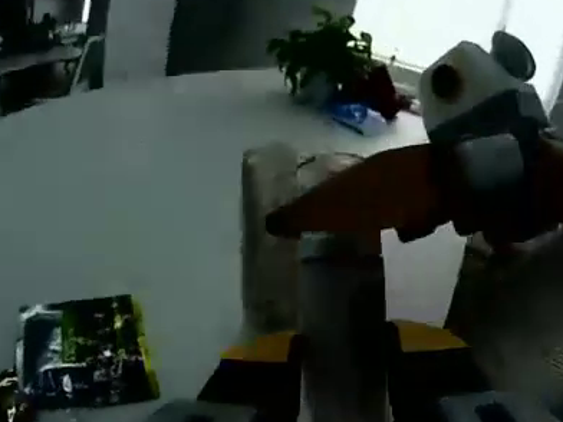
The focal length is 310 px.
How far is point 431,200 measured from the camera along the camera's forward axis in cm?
9.6

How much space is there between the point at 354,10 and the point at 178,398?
8.761 ft

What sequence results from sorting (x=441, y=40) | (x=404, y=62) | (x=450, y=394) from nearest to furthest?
(x=450, y=394) < (x=441, y=40) < (x=404, y=62)

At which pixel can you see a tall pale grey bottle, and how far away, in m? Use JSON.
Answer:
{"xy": [342, 338], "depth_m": 0.102}

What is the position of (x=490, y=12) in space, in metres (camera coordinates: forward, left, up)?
(1.487, -1.479, 1.476)

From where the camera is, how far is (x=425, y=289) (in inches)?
13.68

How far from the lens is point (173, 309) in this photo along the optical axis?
29.3cm

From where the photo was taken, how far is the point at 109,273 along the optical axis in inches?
12.32

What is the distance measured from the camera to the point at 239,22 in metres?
2.636

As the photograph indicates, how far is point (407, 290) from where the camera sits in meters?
0.346

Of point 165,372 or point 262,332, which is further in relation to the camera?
point 262,332

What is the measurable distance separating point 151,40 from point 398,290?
3.033 metres

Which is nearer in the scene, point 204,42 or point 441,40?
point 441,40

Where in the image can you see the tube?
(266, 236)

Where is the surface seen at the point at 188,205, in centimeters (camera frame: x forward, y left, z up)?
(44.0, 13.9, 0.6)

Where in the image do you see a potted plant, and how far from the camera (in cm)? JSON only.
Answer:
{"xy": [328, 56], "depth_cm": 88.9}

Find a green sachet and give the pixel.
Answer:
[91,350]

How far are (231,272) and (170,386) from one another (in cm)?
15.7

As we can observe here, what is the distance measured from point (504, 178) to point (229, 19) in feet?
10.817

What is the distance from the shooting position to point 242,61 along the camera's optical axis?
2819 mm

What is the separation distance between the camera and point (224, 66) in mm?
2943
